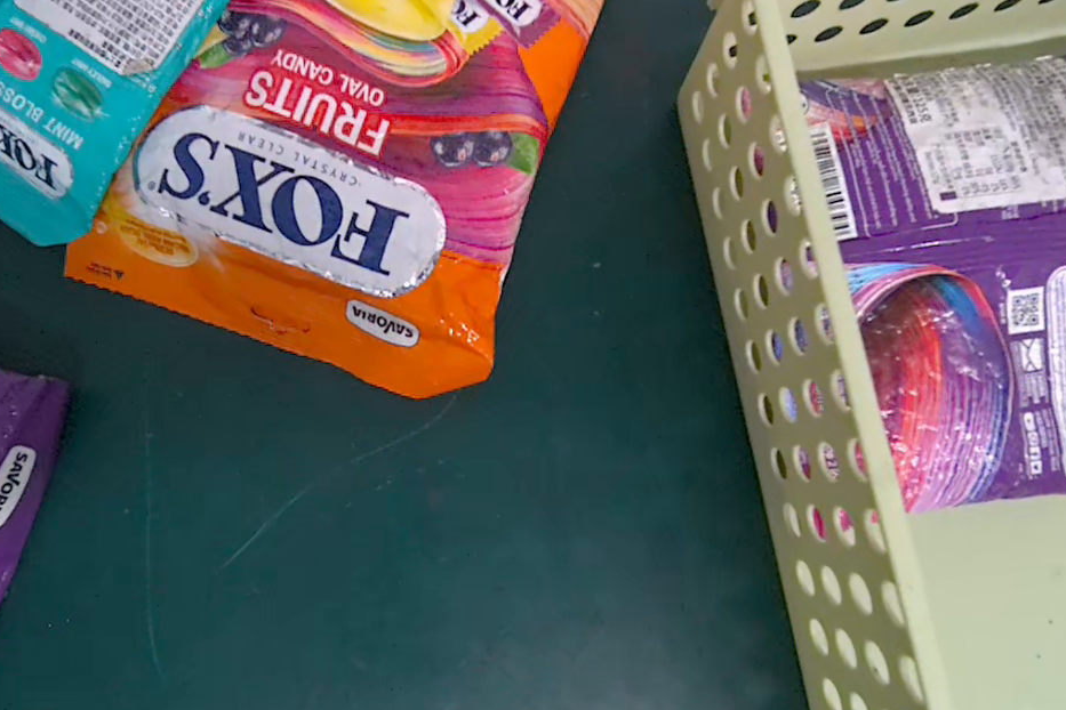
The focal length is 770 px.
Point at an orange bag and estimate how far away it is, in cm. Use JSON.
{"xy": [319, 191], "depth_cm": 22.9}
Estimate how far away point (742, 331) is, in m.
0.227
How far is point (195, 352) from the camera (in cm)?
24.4
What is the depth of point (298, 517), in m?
0.236
